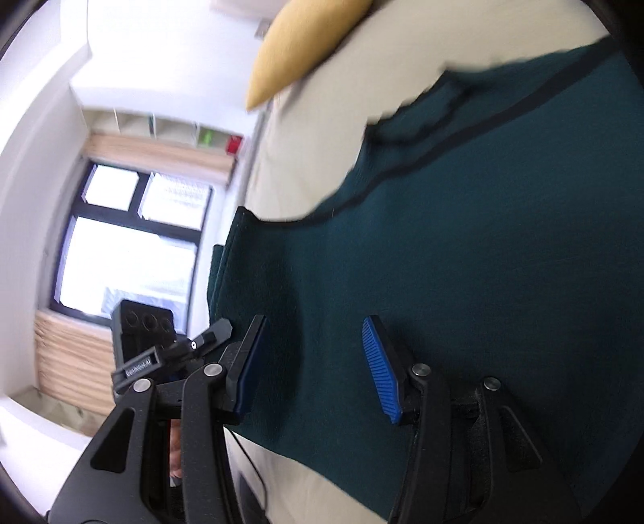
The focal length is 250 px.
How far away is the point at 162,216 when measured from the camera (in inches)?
92.94

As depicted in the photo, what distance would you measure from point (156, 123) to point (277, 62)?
2.39 m

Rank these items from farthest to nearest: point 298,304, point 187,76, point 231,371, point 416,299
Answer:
point 187,76
point 298,304
point 416,299
point 231,371

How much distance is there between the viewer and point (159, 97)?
4.917 feet

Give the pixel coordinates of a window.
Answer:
(133,242)

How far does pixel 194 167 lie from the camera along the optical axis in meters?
2.34

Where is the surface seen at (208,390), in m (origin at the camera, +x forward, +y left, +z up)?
(0.064, 0.033, -0.041)

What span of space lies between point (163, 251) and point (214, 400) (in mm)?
2782

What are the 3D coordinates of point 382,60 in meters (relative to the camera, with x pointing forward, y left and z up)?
(0.213, -0.081, 0.232)

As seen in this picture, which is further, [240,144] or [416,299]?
[240,144]

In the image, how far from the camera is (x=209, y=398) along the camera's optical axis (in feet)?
0.20

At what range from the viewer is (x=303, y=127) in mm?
405

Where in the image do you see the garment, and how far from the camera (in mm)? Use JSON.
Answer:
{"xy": [483, 262], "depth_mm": 95}

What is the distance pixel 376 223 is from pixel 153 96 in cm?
237.6

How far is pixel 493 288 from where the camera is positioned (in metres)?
0.09

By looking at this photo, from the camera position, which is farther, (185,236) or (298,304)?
(185,236)

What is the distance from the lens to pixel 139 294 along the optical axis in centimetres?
214.2

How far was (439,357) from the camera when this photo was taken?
0.335ft

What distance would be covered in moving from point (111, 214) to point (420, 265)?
9.990ft
